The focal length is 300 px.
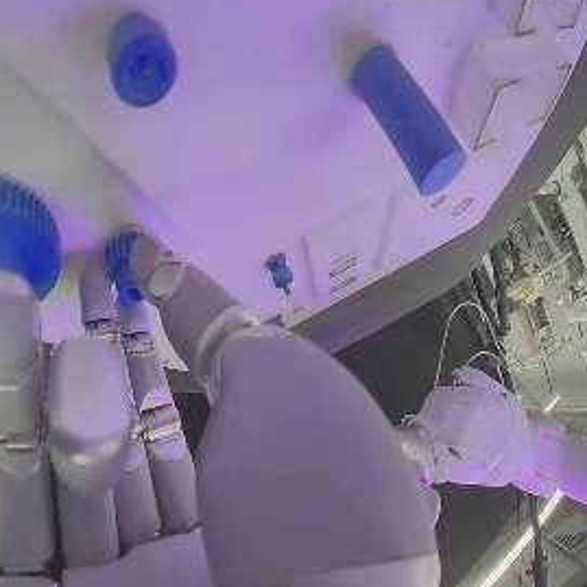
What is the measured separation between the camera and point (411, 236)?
0.859ft

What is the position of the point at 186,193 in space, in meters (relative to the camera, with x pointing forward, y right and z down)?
(0.098, -0.036, -0.029)

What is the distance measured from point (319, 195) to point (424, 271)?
1.013ft

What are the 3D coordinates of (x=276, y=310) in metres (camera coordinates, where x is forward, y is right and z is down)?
(0.278, -0.016, 0.013)

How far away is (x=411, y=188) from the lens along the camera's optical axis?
0.19m

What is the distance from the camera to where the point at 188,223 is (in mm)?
111

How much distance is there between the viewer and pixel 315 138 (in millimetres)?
108

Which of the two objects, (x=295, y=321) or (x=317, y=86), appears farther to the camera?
(x=295, y=321)

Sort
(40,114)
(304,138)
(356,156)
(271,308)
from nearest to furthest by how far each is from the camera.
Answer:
(40,114)
(304,138)
(356,156)
(271,308)

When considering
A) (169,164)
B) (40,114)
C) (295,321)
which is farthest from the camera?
(295,321)

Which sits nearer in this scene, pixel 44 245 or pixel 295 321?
pixel 44 245

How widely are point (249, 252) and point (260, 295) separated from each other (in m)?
0.07

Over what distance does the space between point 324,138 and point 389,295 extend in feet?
1.19

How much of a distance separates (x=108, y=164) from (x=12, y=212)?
0.112ft

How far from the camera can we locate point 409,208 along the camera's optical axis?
0.20m

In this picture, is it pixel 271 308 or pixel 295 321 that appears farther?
pixel 295 321

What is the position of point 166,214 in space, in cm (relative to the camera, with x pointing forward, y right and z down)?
(10.0, -4.5, -2.4)

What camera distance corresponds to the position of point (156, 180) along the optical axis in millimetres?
85

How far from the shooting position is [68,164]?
7.3 centimetres

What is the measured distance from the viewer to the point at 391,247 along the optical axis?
257mm

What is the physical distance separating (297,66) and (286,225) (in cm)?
9.4

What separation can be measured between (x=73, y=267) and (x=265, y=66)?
103 mm

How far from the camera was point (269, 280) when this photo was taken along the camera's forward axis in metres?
0.22
